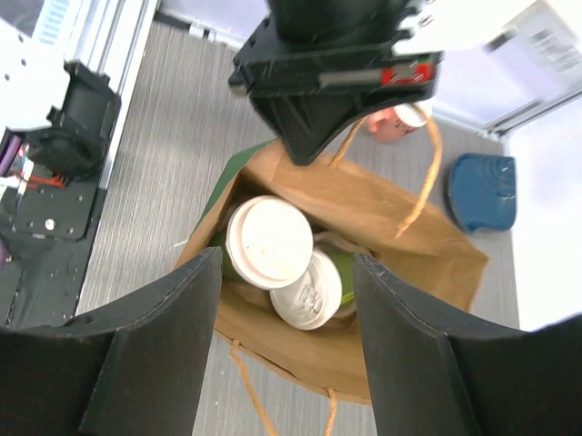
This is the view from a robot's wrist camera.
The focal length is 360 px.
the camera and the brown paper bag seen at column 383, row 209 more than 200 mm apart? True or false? True
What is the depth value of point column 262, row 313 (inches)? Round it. 15 in
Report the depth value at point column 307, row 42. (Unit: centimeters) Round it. 16 cm
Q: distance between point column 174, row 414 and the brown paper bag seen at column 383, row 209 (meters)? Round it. 0.24 m
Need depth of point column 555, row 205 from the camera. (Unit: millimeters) 655 mm
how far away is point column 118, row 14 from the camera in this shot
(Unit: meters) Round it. 0.50 m
